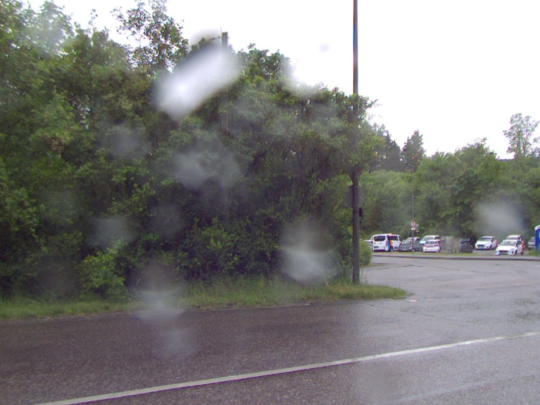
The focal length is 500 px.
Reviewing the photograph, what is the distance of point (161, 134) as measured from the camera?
36.4ft

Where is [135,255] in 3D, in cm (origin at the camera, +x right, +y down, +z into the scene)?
(-298, 113, 1089)

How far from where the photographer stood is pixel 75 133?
9.67 meters

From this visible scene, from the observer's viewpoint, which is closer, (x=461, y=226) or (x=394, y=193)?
(x=461, y=226)

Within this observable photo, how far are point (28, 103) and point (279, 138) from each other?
19.5 ft

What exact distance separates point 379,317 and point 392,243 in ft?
158

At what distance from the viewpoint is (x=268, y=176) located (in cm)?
1277

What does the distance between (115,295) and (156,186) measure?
8.77ft

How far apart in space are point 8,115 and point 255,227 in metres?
5.81

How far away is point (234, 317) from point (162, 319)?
176 cm

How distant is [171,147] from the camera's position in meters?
10.3

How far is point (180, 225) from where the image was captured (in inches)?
483

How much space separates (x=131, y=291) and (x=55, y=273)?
1.95 meters

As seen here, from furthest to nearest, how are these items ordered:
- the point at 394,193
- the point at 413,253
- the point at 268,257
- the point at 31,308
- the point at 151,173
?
the point at 394,193, the point at 413,253, the point at 268,257, the point at 151,173, the point at 31,308

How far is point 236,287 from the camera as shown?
10.8 metres

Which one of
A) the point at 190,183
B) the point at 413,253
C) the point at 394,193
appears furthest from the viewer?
the point at 394,193

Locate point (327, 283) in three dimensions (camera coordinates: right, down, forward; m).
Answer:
(1.39, 1.90, 12.11)

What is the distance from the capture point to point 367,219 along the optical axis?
7392cm

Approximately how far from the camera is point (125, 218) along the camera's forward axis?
40.0ft

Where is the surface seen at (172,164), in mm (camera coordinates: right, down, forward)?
(-2324, -855, 11916)

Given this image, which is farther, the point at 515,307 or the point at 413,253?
the point at 413,253

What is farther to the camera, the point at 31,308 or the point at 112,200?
the point at 112,200

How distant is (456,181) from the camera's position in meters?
66.7
